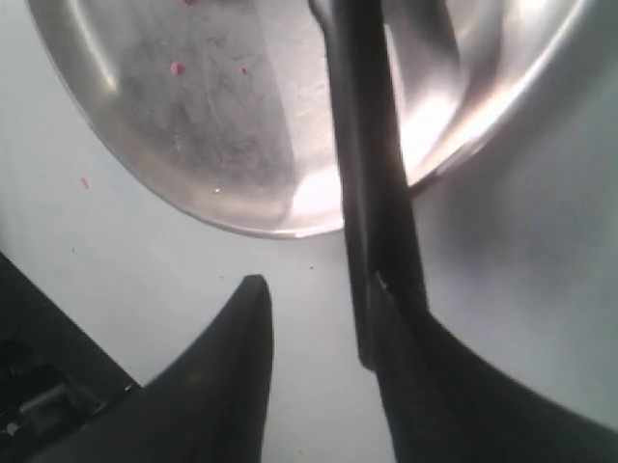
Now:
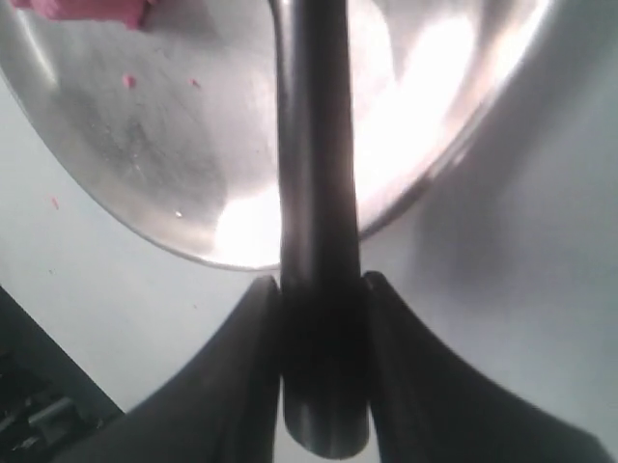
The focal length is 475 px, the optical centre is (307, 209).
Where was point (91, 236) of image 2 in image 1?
[122, 214]
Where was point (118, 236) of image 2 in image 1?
[151, 214]
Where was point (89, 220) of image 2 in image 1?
[121, 199]
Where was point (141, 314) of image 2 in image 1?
[170, 288]
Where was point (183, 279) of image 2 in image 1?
[216, 253]
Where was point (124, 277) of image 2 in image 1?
[154, 252]
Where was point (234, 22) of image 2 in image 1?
[285, 18]
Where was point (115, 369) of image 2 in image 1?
[138, 341]
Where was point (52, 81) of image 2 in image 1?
[98, 66]
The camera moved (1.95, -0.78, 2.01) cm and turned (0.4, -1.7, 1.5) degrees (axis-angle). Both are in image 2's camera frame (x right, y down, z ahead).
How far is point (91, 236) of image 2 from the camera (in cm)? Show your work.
Same point in image 1: (122, 214)
Lens distortion: small
Without the rotation = (122, 214) rotated by (-0.4, 1.7, -1.5) degrees = (138, 222)
Parallax in x = 138 − 91 = 47 px
Pixels from centre = 138 − 307 = -169 px
Depth = (focal length × move right − pixels from centre × move ahead) ÷ parallax = (475 × 1.95 − (-169) × 2.01) ÷ 47 = (926.25 − (-339.69)) ÷ 47 = 1265.94 ÷ 47 = 26.9 cm
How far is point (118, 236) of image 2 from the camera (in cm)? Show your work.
Same point in image 1: (151, 214)
Lens distortion: small
Without the rotation = (151, 214) rotated by (-0.4, 1.7, -1.5) degrees = (167, 221)
Parallax in x = 167 − 118 = 49 px
Pixels from centre = 167 − 307 = -140 px
Depth = (focal length × move right − pixels from centre × move ahead) ÷ parallax = (475 × 1.95 − (-140) × 2.01) ÷ 49 = (926.25 − (-281.4)) ÷ 49 = 1207.65 ÷ 49 = 24.6 cm
